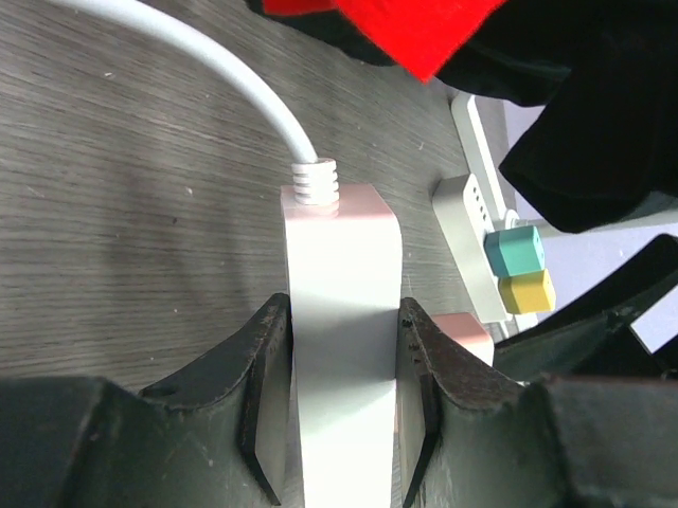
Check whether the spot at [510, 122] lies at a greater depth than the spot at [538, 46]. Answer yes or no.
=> yes
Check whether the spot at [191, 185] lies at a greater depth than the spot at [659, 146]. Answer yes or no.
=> yes
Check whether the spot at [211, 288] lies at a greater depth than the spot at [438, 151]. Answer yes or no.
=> no
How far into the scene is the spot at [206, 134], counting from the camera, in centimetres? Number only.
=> 21.5
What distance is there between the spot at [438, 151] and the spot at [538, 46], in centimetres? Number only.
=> 21.6
